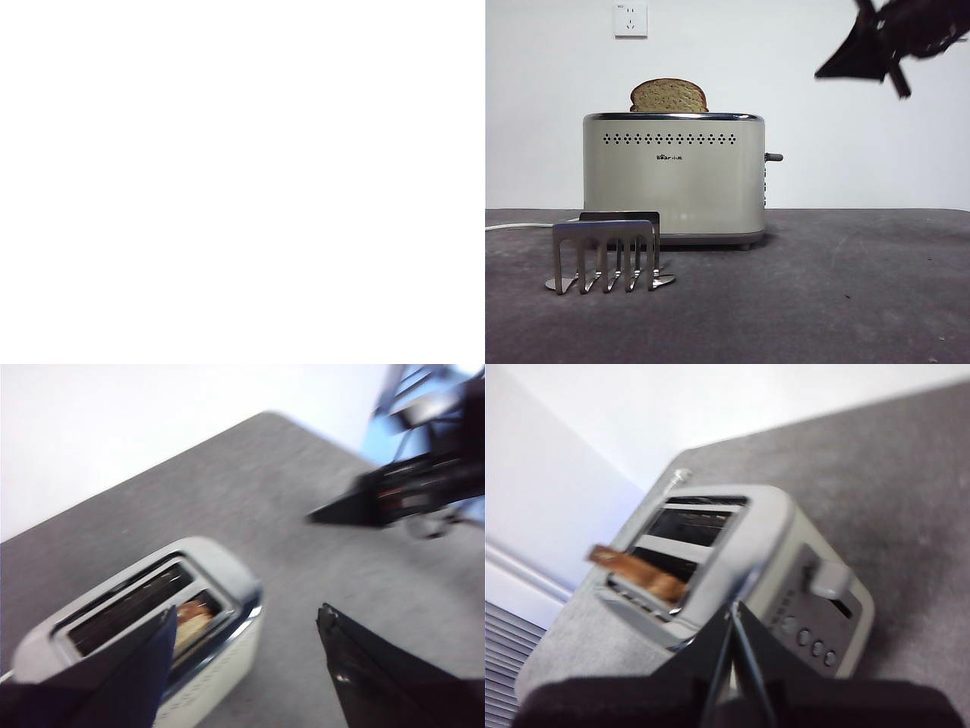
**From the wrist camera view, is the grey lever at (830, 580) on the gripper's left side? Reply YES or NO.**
NO

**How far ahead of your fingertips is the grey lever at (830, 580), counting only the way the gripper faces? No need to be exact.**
107 mm

